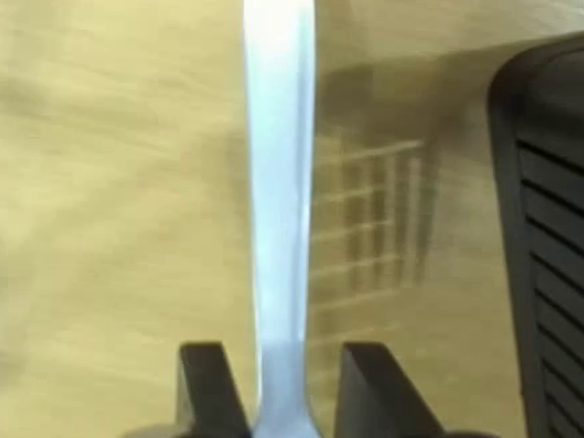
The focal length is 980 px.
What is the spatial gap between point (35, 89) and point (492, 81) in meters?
0.116

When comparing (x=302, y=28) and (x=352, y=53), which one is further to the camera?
(x=352, y=53)

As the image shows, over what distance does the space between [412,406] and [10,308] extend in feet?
0.484

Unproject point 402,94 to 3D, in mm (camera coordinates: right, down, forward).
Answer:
(27, -31, 266)

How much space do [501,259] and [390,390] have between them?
137 millimetres

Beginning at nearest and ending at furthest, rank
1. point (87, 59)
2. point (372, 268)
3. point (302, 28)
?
point (302, 28) < point (87, 59) < point (372, 268)

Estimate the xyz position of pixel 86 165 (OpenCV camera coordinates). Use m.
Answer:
(-0.054, -0.014, 0.256)

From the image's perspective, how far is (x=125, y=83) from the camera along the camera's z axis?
25.3cm

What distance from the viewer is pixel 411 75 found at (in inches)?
10.44

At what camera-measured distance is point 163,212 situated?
26.2cm

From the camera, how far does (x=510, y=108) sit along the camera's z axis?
0.257 meters

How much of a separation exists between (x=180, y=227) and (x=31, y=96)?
0.052 m

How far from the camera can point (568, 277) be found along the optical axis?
0.787 ft

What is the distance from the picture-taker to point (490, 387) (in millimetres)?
289

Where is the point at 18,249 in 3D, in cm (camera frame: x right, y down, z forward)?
(-7.3, 0.8, 25.7)

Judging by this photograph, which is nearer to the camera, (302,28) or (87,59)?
(302,28)

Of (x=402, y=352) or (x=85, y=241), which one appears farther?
(x=402, y=352)

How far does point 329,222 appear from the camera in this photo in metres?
0.270

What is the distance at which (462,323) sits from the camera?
0.284 metres

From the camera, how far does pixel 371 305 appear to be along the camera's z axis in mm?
278

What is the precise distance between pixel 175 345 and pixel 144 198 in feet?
0.141

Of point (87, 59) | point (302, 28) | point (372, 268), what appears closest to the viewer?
point (302, 28)

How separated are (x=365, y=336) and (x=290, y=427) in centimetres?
10.8
